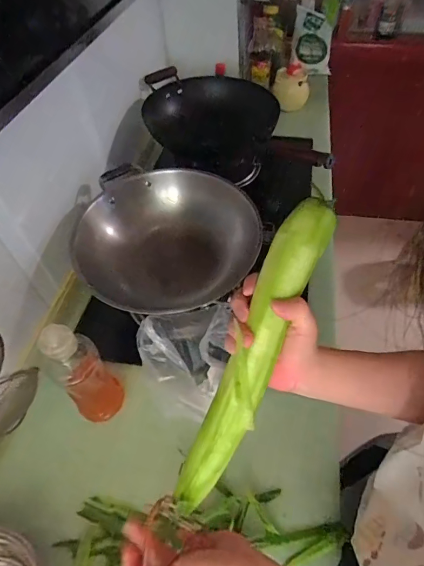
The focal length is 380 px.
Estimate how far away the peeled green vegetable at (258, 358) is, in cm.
36.3
